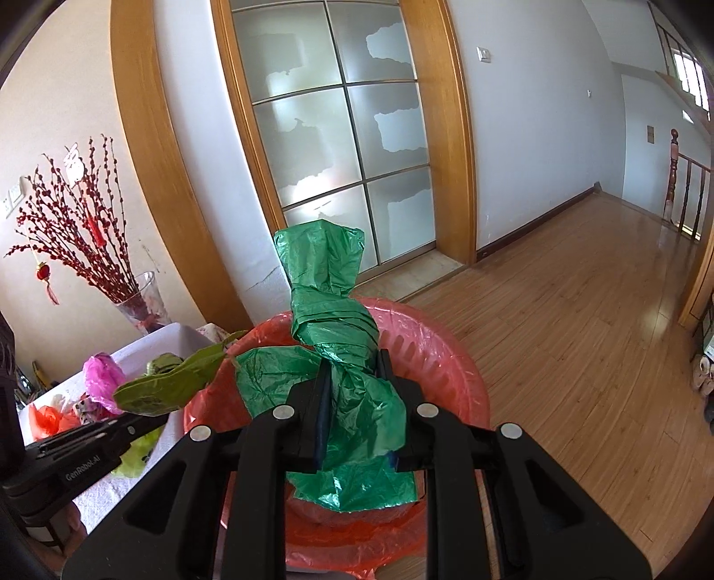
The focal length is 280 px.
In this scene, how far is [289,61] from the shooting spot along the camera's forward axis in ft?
2.82

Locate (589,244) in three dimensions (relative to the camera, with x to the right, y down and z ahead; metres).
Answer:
(1.709, -0.334, 1.465)

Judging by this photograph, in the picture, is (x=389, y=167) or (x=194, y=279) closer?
(x=194, y=279)

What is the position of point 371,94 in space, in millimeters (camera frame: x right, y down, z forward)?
(76, -954, 1100)

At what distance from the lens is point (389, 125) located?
121.5 centimetres

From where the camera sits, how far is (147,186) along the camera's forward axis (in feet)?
2.05

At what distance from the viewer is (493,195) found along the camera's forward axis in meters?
1.38

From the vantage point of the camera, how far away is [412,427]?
0.07 m

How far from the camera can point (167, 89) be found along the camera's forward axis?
0.52m

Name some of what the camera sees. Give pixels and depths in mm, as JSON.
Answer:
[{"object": "twisted dark-green bag", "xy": [339, 330], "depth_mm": 111}, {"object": "basket", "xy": [446, 357], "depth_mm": 244}]

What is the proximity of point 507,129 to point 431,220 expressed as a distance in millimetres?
754

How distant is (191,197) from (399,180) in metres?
1.05

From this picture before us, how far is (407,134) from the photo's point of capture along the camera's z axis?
127.7 centimetres

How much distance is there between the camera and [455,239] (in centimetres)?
151.3

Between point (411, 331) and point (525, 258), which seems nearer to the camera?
point (411, 331)

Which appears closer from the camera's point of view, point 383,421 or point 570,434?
point 383,421

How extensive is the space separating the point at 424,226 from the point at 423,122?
63.0cm

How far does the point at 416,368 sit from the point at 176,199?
2.713 ft
